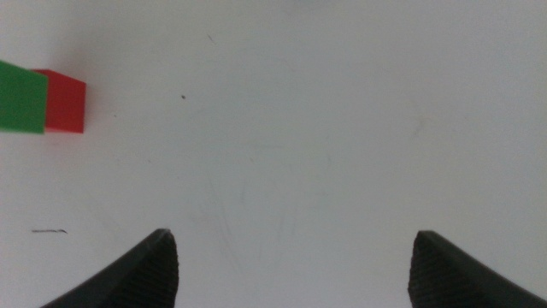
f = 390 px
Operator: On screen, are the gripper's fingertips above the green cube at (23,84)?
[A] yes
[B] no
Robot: B
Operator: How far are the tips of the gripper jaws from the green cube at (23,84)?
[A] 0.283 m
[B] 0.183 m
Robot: A
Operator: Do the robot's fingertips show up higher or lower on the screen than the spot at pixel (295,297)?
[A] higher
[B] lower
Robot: A
